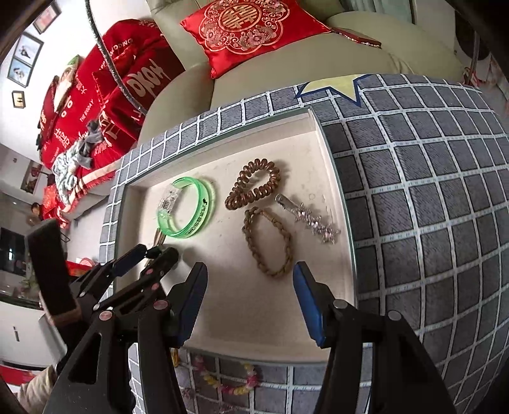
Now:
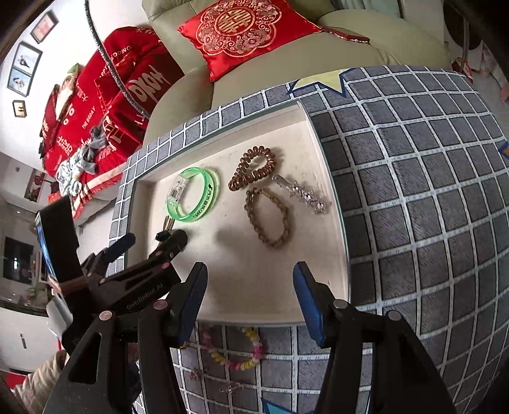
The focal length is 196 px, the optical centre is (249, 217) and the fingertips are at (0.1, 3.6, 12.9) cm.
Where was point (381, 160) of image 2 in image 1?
[398, 184]
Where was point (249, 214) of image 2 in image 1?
[247, 238]
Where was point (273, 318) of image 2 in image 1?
[269, 353]
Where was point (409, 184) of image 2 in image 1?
[425, 214]
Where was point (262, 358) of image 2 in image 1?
[256, 385]
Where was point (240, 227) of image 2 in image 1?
[237, 251]
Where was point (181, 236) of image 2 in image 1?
[173, 254]
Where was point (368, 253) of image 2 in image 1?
[376, 289]
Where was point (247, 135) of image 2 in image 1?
[248, 143]
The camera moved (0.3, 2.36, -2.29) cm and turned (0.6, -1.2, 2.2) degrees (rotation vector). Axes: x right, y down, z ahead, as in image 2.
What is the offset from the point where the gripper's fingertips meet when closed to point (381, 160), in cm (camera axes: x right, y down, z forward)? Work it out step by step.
Same point in image 1: (398, 184)
Lens distortion: too large to triangulate
Depth by eye ≈ 15.6 cm
Right of the camera ≈ 13.1 cm
Down from the camera ≈ -5.6 cm
From the fingertips = (right, down, depth) - fingertips = (13.1, -5.6, 15.6) - (0.1, 3.6, 12.9) = (13.0, -9.2, 2.7) cm
Between the fingers? no
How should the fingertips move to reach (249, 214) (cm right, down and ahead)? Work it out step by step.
Same point in image 1: (247, 238)
Lens distortion: small
Without the rotation = (247, 238) rotated by (-0.6, 1.2, -2.2) degrees = (252, 240)
Parallax in y = 240 - 214 = 26 px
Pixels from centre = 240 - 217 = 23 px
Depth = (focal length × move down - pixels from centre × move ahead) / parallax = (196 × 2.36 - 23 × (-2.29)) / 26 = (462.56 - (-52.67)) / 26 = 515.23 / 26 = 19.8 cm
Right of the camera = (x - centre x) × depth / focal length = (249 - 249) × 19.8 / 196 = 0.0 cm
Down from the camera = (y - centre y) × depth / focal length = (214 - 217) × 19.8 / 196 = -0.3 cm
From the fingertips = (right, down, depth) - fingertips = (0.0, -0.3, 19.8) - (0.1, 3.6, 12.9) = (-0.1, -3.9, 6.9) cm
Between the fingers? no
